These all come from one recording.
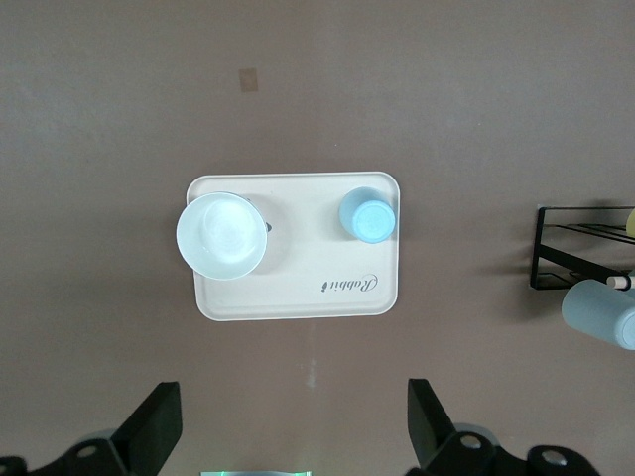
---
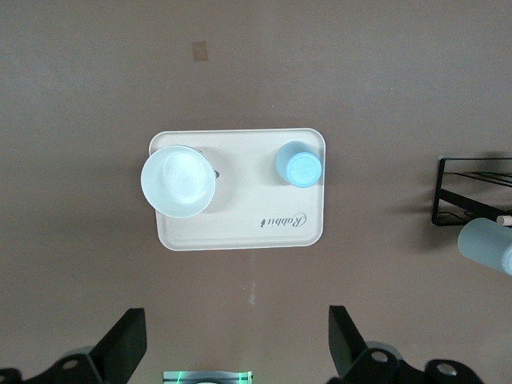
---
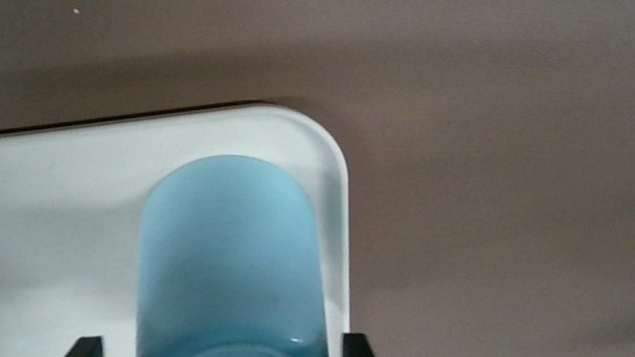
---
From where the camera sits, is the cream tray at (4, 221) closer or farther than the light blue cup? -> Farther.
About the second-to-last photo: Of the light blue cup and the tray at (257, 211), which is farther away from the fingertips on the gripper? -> The tray.
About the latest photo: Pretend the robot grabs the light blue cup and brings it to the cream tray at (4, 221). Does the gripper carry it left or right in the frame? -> Left.
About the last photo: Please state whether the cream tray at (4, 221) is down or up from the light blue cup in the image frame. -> Up.
